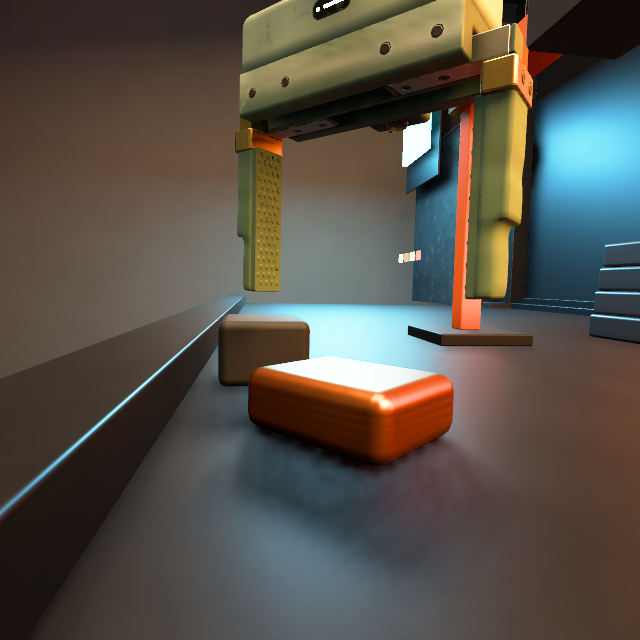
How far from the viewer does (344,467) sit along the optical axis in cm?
17.2

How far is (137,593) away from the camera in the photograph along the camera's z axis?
100mm

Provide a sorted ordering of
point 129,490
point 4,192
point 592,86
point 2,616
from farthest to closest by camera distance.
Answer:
1. point 4,192
2. point 592,86
3. point 129,490
4. point 2,616

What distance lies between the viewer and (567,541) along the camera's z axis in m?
0.124

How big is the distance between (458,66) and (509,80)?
21 millimetres

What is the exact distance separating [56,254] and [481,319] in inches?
102.94

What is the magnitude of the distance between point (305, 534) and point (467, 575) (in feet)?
0.142

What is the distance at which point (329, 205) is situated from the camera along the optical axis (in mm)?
2900

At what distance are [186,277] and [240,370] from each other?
8.704ft

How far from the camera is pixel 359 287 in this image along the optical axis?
9.746 feet

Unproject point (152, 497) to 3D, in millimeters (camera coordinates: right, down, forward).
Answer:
(-54, 58, 144)

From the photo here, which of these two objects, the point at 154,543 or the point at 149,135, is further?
the point at 149,135

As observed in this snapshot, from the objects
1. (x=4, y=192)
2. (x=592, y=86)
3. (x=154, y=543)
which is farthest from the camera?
(x=4, y=192)

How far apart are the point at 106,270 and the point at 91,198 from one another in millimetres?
439

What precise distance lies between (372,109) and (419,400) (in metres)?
0.140

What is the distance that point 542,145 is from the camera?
61.07 inches

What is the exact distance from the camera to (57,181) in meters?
2.665

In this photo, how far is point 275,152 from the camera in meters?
0.245

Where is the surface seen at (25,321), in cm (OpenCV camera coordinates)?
(-178.6, 0.9, 270.2)

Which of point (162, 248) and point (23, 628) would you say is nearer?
point (23, 628)

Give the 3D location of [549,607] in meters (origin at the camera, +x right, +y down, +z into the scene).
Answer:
(0.051, 0.063, 0.098)

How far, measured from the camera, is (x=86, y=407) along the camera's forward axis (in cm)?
14.0

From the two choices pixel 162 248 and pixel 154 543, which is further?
pixel 162 248
